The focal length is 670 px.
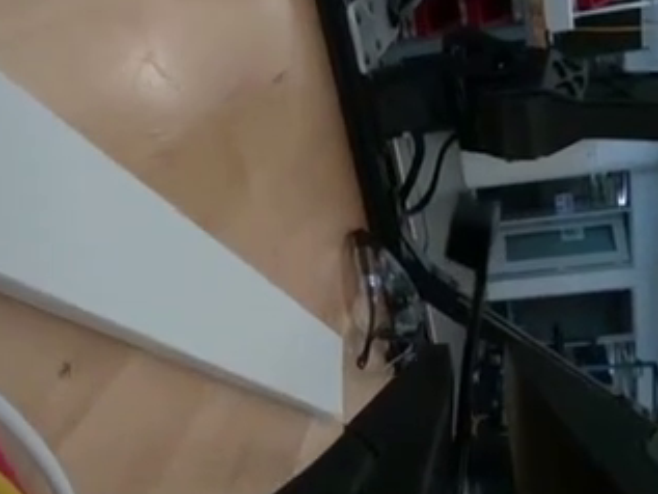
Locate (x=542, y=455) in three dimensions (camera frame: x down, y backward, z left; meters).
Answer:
(0.026, -0.080, -0.026)

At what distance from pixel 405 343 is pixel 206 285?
0.266 metres

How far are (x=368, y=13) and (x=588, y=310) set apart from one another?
13.802 feet

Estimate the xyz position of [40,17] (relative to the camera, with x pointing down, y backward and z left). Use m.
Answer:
(-0.067, -0.209, 0.083)

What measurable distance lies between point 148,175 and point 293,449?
16.9 centimetres

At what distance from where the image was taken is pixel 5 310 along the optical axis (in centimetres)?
18.5

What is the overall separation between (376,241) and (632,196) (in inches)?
167.98

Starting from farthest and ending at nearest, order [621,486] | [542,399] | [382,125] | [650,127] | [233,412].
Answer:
[382,125] > [650,127] > [233,412] > [542,399] > [621,486]

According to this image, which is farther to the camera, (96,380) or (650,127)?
(650,127)

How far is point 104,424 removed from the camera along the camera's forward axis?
21.5 centimetres

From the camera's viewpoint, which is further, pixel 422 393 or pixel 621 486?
pixel 422 393

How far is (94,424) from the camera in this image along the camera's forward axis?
0.210 m

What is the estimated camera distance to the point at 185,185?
0.279m

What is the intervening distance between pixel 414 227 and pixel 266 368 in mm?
298

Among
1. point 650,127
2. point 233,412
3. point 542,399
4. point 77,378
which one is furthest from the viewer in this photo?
point 650,127

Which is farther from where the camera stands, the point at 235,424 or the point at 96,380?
the point at 235,424

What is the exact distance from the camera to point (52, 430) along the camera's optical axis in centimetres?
19.5

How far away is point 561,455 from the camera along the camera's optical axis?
0.242 ft

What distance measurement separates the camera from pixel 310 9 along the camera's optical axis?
18.23 inches

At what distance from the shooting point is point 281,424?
34.0cm

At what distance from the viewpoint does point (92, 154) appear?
0.215m

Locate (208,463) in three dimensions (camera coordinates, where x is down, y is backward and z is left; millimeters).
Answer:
(85, -270, 46)

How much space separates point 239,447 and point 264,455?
25 millimetres
